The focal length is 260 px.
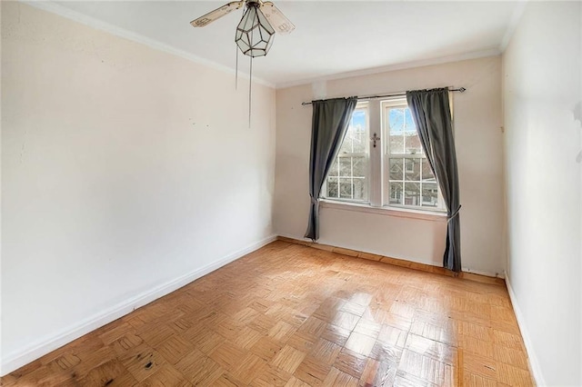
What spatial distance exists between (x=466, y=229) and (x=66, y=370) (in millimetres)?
3703

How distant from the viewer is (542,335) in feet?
4.87

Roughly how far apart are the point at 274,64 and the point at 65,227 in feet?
8.58

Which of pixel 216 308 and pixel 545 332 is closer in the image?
pixel 545 332

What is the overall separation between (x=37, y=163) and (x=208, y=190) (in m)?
1.50

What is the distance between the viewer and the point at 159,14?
2.01 m

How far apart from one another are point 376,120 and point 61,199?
3.29 m

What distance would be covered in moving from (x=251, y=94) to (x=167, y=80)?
1.27 meters

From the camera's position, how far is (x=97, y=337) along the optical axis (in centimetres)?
199

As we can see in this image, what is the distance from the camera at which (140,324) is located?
2.14 meters

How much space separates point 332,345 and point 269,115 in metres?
3.20

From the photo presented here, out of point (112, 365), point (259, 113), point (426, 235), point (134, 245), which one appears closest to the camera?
point (112, 365)

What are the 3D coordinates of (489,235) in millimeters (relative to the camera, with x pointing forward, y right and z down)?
(2824, 2149, 457)

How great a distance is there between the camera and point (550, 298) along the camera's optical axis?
4.47 feet

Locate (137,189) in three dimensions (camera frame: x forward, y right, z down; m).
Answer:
(2.38, -1.39, -0.04)

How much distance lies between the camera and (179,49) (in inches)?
103

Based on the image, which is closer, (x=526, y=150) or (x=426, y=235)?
(x=526, y=150)

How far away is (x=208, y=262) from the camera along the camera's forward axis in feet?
10.2

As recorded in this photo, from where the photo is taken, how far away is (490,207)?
2797mm

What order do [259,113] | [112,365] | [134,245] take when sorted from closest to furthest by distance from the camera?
[112,365]
[134,245]
[259,113]

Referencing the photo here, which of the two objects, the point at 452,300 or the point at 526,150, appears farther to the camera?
the point at 452,300

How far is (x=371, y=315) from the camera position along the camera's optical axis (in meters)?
2.22

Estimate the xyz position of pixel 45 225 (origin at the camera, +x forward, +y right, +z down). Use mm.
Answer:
(1841, -1727, 228)
